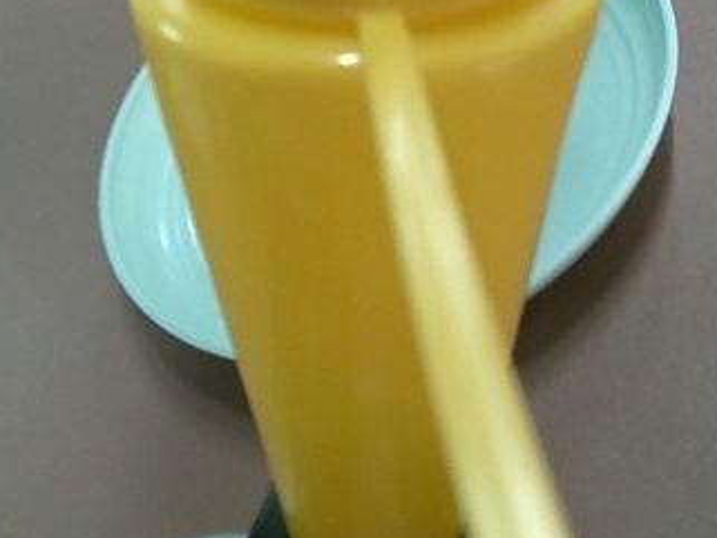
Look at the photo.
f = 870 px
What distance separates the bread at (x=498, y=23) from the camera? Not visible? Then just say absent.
absent

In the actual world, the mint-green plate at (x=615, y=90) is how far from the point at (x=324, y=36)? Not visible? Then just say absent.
Approx. 0.211 metres.

